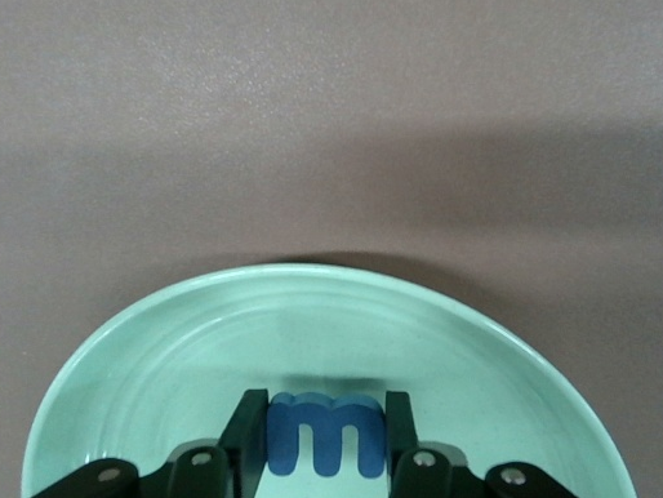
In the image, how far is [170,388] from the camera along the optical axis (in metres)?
0.180

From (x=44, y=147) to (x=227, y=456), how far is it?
0.396 ft

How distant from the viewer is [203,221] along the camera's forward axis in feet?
0.552

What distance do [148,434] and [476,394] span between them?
11.9cm

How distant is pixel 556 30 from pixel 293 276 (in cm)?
10.4

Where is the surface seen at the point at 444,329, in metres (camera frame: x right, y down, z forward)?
(0.035, 0.025, 0.153)

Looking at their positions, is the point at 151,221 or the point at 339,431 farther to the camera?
the point at 151,221

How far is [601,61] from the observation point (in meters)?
0.139

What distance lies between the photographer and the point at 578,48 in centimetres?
13.9

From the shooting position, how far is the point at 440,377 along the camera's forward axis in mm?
163

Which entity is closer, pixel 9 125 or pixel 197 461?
pixel 197 461

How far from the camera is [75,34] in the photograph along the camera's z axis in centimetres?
16.1

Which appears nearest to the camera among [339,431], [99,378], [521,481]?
[521,481]

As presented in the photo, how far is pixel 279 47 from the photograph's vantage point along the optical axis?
0.152 metres

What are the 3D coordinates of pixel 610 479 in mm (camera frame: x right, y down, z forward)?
(80, 66, 137)

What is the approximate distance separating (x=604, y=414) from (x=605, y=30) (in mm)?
121

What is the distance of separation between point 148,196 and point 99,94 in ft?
0.117

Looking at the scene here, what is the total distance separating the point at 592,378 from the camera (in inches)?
6.29

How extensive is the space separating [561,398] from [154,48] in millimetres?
160

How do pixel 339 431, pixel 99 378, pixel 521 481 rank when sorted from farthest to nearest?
pixel 99 378 → pixel 339 431 → pixel 521 481

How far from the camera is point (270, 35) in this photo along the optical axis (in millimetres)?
151

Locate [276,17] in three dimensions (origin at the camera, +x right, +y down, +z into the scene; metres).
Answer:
(-0.016, -0.069, 0.150)

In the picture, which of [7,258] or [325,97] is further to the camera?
[7,258]
